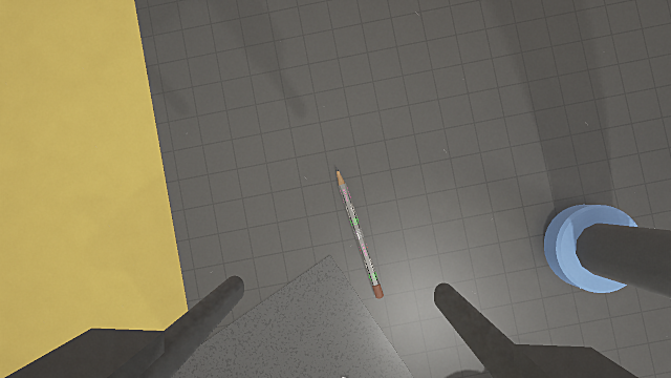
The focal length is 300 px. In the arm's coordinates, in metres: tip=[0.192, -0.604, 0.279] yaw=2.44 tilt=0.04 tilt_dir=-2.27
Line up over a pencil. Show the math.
Pencil: at (360, 236)
Spot straight below the gripper: (340, 235)
Gap right in the picture ≈ 0.021 m
Gap up in the picture ≈ 0.001 m
Picture right, in the arm's axes = (cos(yaw), sin(yaw)) = (cos(2.44), sin(2.44)) = (-0.764, 0.645)
Picture up, in the arm's axes = (-sin(yaw), cos(yaw)) = (-0.645, -0.764)
Move = gap right × picture right + gap up × picture up = 0.021 × (-0.764, 0.645) + 0.001 × (-0.645, -0.764) = (-0.017, 0.013) m
New position = tip + move = (0.192, -0.604) + (-0.017, 0.013) = (0.175, -0.591) m
Distance to move = √((-0.017)² + 0.013²) = 0.021 m
Lined up before moving (within 0.02 m)? 0.021 ≥ 0.02, so no
